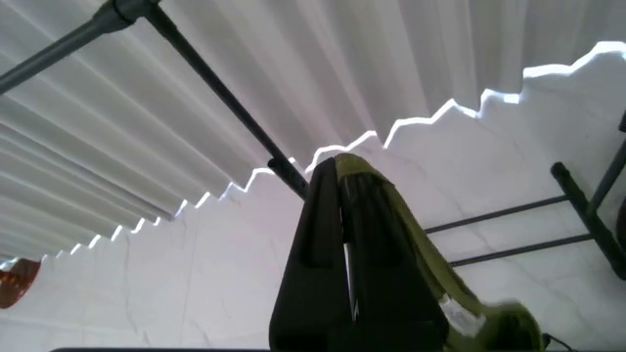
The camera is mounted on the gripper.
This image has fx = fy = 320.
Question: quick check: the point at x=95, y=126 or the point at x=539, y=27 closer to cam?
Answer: The point at x=539, y=27 is closest.

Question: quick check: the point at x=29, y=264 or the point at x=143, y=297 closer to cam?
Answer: The point at x=143, y=297 is closest.

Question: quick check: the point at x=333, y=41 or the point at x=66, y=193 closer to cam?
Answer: The point at x=333, y=41 is closest.

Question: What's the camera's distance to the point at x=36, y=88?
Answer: The depth is 1.15 metres.

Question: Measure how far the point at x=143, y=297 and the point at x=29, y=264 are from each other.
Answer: Roughly 1.31 metres.

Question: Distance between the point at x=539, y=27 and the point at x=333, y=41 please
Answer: Straight line: 0.76 metres.

